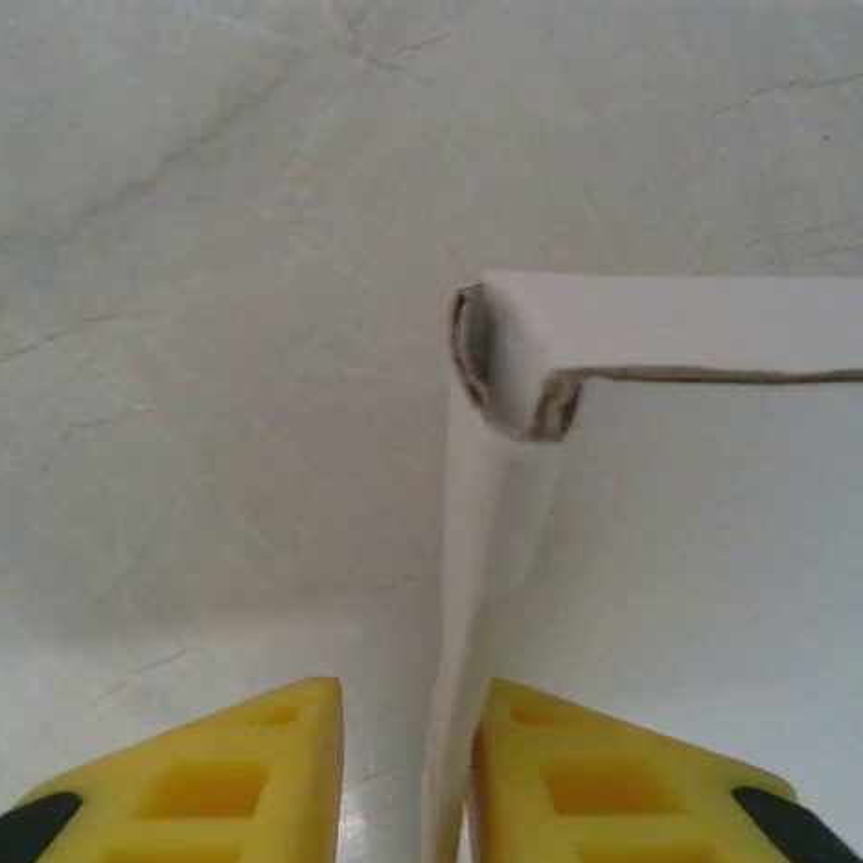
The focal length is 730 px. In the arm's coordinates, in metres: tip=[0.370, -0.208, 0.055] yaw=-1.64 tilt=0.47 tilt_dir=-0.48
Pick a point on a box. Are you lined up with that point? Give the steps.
Box: at (738, 552)
Going straight down, the gripper lands at: (361, 640)
Gap right in the image ≈ 0.066 m
Gap up in the image ≈ 0.015 m
Image right, in the arm's axes = (cos(yaw), sin(yaw)) = (cos(-1.64), sin(-1.64)) = (-0.069, -0.998)
Image up, in the arm's axes = (-sin(yaw), cos(yaw)) = (0.998, -0.069)
Move = gap right × image right + gap up × image up = 0.066 × (-0.069, -0.998) + 0.015 × (0.998, -0.069) = (0.010, -0.067) m
New position = tip + move = (0.370, -0.208) + (0.010, -0.067) = (0.380, -0.275) m
Distance to move = √(0.010² + (-0.067)²) = 0.068 m
Lined up (within 0.02 m)? 0.068 ≥ 0.02, so no
